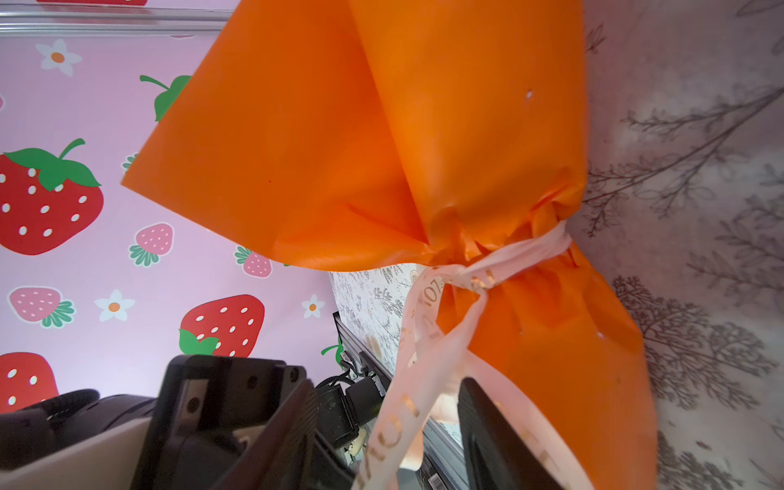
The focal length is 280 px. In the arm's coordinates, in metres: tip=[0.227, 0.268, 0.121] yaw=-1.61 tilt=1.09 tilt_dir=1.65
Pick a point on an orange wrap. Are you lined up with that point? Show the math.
Orange wrap: at (450, 140)
Spot straight below the gripper: (409, 381)
Gap right in the picture: about -0.028 m (as if seen from straight overhead; perspective puts the point's pixel right of the landing spot)
Gap up in the picture: about 0.069 m
Picture right, in the arm's axes = (cos(yaw), sin(yaw)) = (cos(-1.61), sin(-1.61)) = (-0.039, -0.999)
Picture up, in the arm's axes = (-sin(yaw), cos(yaw)) = (0.999, -0.039)
Move = gap right * picture right + gap up * picture up = -0.028 * (-0.039, -0.999) + 0.069 * (0.999, -0.039) = (0.070, 0.025) m
Target = tip + move = (0.227, 0.268) + (0.070, 0.025) = (0.297, 0.293) m
Distance to move = sqrt(0.070^2 + 0.025^2) = 0.074 m
Lined up (within 0.02 m)? 0.074 >= 0.02, so no
